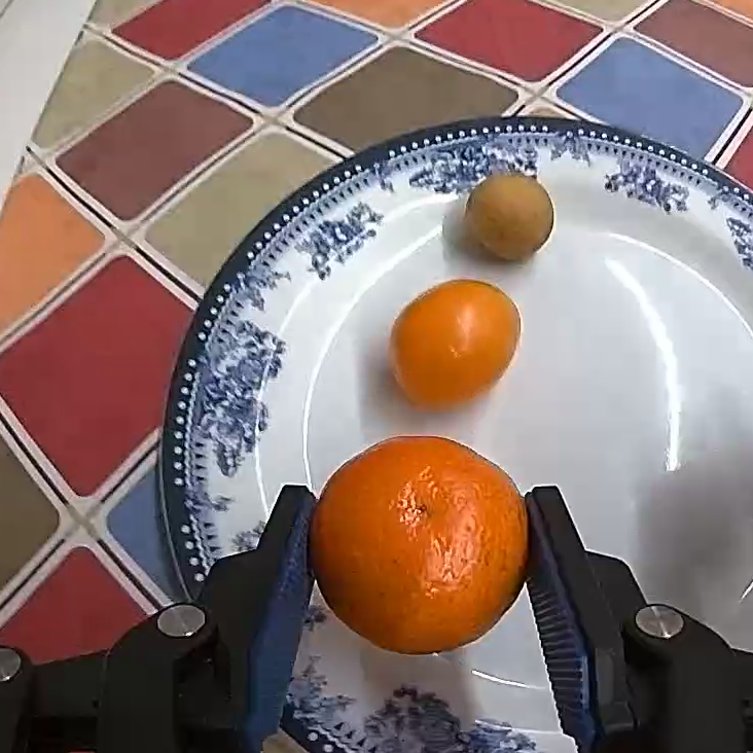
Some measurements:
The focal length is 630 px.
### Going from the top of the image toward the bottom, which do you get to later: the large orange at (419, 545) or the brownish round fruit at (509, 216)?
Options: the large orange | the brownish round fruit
the large orange

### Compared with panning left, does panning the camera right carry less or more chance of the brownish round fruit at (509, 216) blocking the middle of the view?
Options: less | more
more

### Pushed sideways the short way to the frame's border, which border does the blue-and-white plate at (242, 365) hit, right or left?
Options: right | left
left

